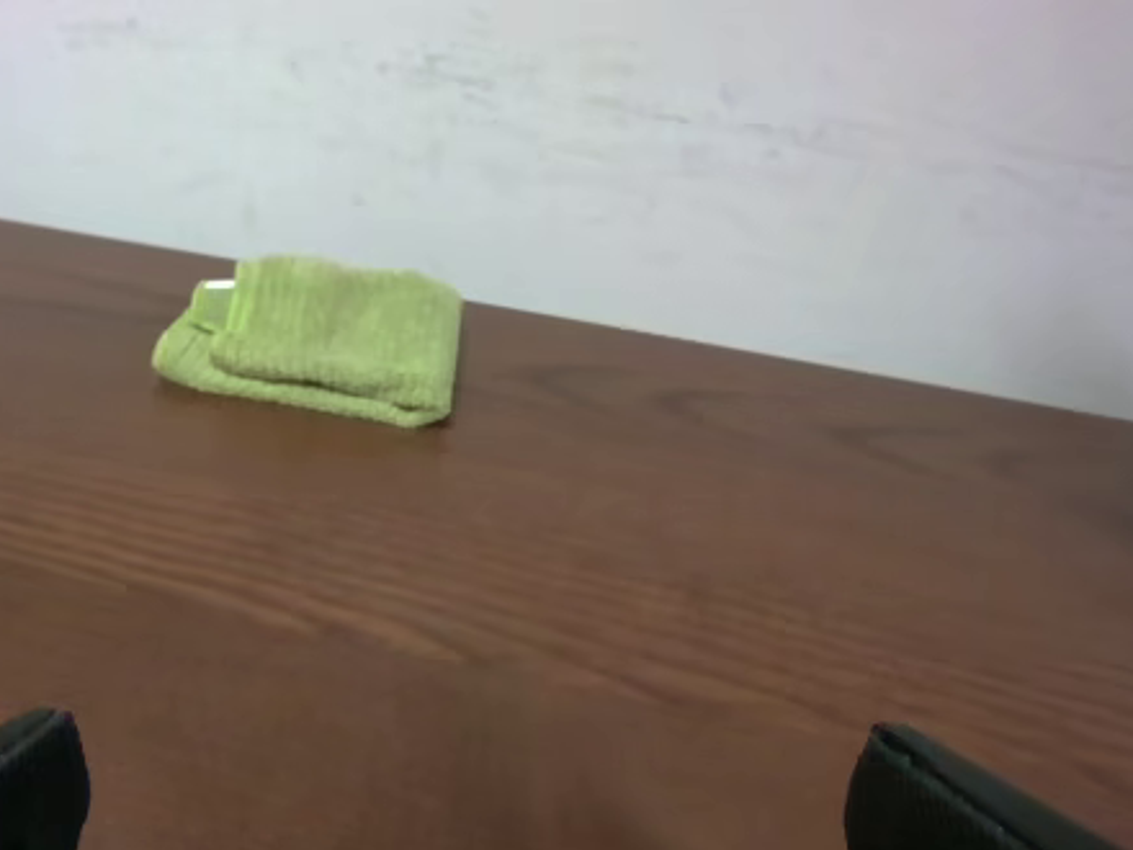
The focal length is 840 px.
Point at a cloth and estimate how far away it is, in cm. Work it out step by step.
Position in the image: (328, 336)
Edge pixels: (188, 309), (454, 357)
Apparent size = sqrt((454 - 188)^2 + (357 - 309)^2) = 270 px
True size ≈ 15.9 cm
Depth = focal length * true size / apparent size = 840 * 15.9 / 270 = 49.5 cm
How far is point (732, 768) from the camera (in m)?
0.299
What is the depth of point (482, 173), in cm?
59.0
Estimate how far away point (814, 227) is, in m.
0.575
